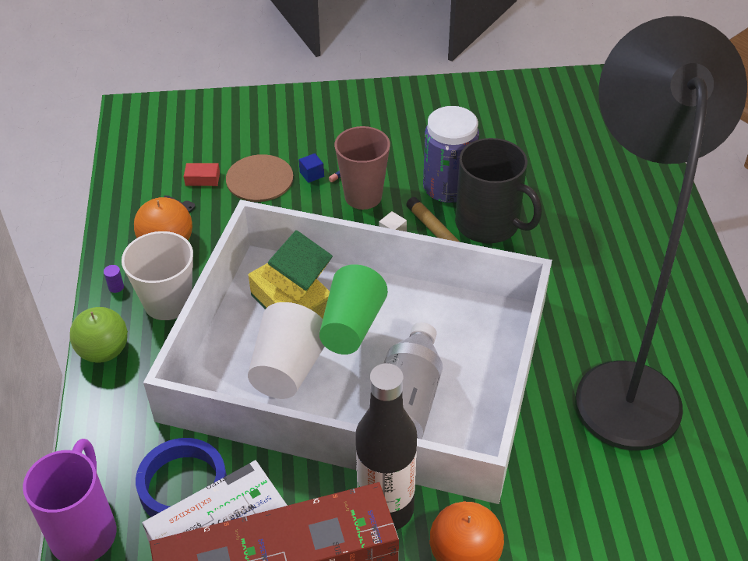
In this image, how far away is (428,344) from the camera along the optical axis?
1.190m

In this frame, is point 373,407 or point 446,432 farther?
point 446,432

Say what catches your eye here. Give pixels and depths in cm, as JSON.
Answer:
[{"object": "sponge", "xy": [296, 266], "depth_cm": 125.4}, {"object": "mug", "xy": [62, 488], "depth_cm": 108.2}]

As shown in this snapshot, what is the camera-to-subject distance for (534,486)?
113.2 cm

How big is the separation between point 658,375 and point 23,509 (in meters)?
1.122

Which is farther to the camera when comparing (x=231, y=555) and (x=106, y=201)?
(x=106, y=201)

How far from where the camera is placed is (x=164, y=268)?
1.312 metres

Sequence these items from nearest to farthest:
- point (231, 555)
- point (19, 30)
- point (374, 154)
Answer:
point (231, 555) → point (374, 154) → point (19, 30)

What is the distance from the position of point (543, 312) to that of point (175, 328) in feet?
1.481

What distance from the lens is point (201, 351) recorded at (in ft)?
4.120

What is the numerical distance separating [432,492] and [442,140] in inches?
18.45

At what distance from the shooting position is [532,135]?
152.6 cm

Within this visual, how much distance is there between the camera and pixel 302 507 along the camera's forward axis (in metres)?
0.918

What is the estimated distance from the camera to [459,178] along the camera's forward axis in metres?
1.341

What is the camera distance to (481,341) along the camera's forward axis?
4.146 feet

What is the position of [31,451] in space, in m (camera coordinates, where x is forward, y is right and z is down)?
(1.848, -0.607, 0.303)

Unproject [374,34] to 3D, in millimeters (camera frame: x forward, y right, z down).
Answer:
(2899, 1, -684)

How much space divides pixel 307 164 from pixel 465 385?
0.415 metres
